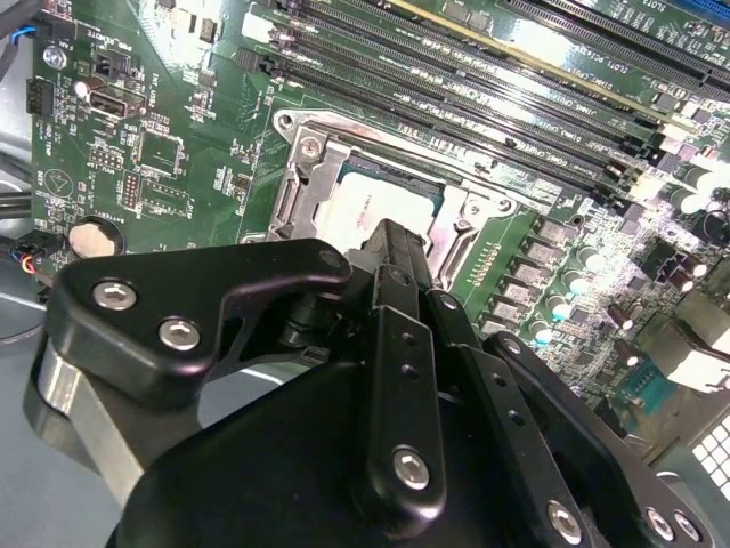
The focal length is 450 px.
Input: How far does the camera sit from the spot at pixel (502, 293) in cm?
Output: about 20.3 cm
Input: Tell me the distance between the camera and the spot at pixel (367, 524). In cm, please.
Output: about 6.0 cm
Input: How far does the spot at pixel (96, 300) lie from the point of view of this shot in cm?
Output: about 6.8 cm
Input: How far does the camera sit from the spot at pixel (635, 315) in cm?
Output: about 20.9 cm
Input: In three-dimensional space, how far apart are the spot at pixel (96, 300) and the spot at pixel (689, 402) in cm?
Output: about 24.3 cm
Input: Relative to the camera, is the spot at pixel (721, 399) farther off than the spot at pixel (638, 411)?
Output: no
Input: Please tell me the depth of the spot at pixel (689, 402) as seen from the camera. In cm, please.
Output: about 20.6 cm
